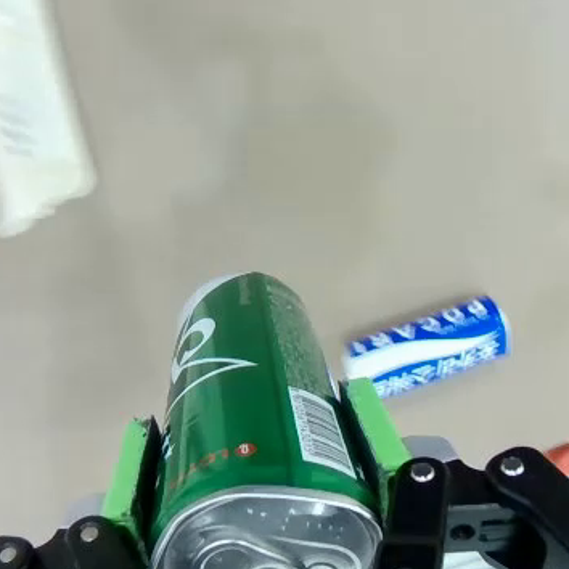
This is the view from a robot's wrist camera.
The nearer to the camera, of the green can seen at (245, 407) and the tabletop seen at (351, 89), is the green can.
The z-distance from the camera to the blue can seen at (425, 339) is 444mm.
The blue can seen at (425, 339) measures 54mm across.
